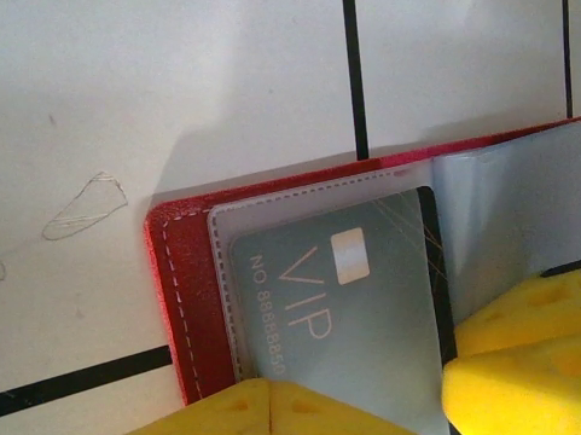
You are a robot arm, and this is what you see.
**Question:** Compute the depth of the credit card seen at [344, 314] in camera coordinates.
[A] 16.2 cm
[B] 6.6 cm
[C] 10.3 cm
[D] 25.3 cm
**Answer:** C

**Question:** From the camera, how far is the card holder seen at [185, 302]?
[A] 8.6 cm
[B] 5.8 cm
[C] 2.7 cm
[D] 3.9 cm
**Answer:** A

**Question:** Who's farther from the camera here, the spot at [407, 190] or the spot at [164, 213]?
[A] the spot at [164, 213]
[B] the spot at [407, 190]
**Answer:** B

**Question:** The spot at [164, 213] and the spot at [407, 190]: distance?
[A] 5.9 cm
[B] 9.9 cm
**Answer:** A

